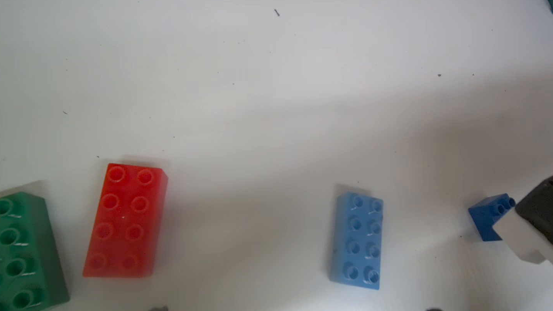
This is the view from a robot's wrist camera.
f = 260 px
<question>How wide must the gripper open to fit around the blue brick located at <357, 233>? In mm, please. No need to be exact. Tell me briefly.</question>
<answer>Around 35 mm, I'd say.</answer>
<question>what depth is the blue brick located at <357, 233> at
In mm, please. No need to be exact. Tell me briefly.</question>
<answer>Close to 193 mm.</answer>
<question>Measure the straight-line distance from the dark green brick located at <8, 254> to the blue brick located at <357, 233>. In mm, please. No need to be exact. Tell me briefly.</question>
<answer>Roughly 209 mm.</answer>
